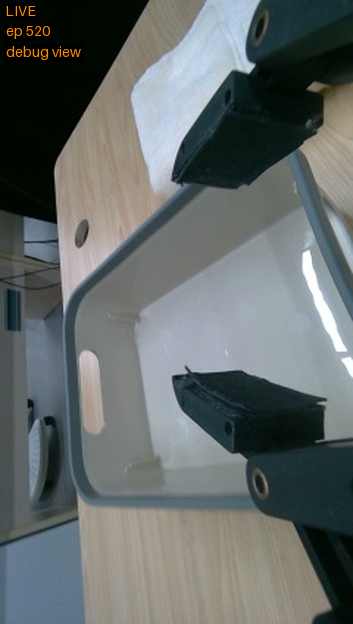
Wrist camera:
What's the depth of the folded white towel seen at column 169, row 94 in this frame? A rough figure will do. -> 0.31 metres.
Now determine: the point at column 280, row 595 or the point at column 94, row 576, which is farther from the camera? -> The point at column 94, row 576, by depth.
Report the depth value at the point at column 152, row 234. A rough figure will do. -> Estimated at 0.25 metres.
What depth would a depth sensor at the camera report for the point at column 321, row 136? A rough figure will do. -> 0.24 metres from the camera.
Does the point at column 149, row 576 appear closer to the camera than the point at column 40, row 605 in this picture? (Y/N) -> Y.
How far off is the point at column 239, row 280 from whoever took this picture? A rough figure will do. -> 0.28 metres.
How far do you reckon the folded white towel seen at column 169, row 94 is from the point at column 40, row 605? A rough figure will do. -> Somewhere around 1.43 metres.
